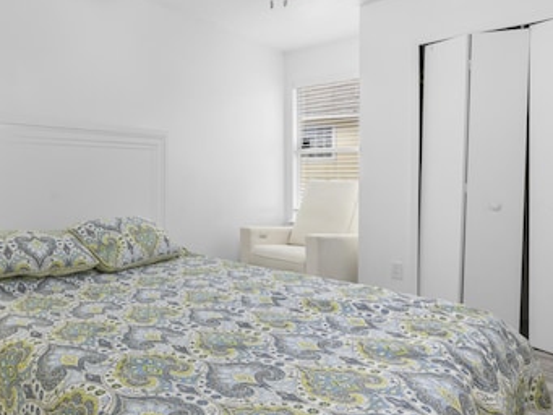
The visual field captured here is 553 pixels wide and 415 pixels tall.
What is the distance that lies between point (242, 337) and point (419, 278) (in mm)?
2497

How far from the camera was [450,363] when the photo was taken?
4.60 ft

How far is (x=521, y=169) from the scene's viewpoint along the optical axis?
130 inches

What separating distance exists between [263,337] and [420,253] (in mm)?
2449

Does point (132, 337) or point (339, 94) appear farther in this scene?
point (339, 94)

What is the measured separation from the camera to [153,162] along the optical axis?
10.9 feet

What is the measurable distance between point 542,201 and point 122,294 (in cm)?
271

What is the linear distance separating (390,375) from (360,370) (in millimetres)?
70

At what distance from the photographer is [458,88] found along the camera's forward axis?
3451 mm

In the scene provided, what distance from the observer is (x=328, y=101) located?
4.68m

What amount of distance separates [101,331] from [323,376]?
28.6 inches

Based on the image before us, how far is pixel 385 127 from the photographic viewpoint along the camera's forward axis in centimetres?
372

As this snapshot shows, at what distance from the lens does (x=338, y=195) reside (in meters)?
4.24

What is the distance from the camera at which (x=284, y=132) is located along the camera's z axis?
487cm

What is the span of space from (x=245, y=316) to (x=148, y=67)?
2.38 meters

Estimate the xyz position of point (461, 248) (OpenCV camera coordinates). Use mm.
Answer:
(1237, 271, 3510)

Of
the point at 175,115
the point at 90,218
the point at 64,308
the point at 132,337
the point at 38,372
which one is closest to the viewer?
the point at 38,372

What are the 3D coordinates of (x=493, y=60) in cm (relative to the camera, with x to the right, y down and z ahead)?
(141, -101, 332)

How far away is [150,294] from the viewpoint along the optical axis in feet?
6.43

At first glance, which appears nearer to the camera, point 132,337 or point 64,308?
point 132,337

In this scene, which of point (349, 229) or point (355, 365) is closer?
point (355, 365)

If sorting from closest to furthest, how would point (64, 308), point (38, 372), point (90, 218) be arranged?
1. point (38, 372)
2. point (64, 308)
3. point (90, 218)

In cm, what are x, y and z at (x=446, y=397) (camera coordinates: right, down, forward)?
(38, 45, 121)
